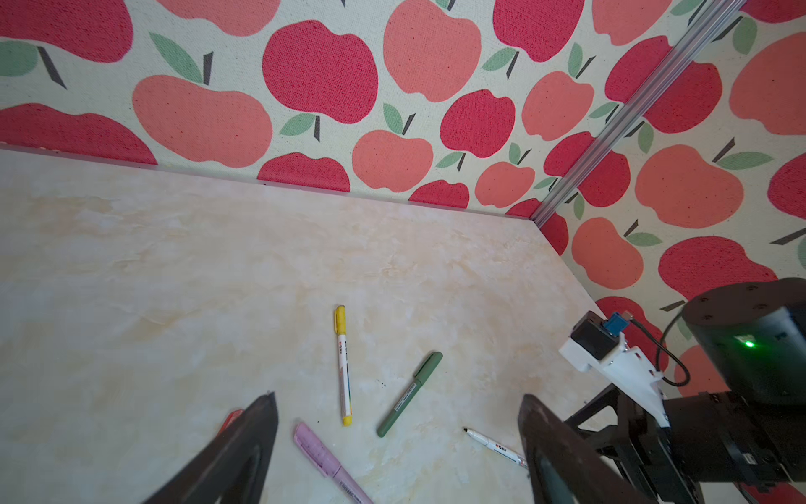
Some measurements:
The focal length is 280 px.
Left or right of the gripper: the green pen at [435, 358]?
right

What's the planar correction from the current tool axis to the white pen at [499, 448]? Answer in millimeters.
134 mm to the right and 291 mm down

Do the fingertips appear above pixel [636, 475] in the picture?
yes

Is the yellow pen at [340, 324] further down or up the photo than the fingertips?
up

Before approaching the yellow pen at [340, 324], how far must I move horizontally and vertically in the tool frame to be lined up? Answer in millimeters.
74 mm to the left and 176 mm down

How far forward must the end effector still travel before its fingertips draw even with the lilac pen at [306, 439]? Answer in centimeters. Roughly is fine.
11 cm

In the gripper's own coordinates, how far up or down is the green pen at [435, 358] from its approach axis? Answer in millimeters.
229 mm down

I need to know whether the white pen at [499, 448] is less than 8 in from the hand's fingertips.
no

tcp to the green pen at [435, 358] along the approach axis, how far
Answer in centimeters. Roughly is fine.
23 cm

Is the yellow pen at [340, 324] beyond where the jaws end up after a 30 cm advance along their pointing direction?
no

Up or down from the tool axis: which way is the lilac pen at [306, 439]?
down

